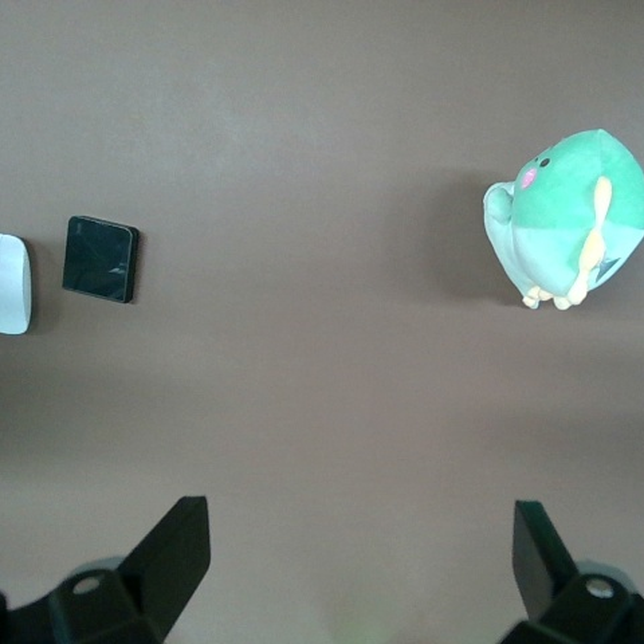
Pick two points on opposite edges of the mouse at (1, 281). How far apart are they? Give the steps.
Real size ~ 11.3 cm
Edges: (1, 234), (1, 333)
Size in pixels = 333 - 234 = 99 px
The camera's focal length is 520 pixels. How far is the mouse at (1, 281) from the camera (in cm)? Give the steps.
Depth = focal length * real size / size in pixels = 520 * 11.3 / 99 = 59.4 cm
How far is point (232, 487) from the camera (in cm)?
62.6
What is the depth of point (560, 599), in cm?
10.4
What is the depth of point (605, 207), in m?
0.370
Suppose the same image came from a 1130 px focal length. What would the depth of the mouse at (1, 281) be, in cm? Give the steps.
Depth = focal length * real size / size in pixels = 1130 * 11.3 / 99 = 129.0 cm
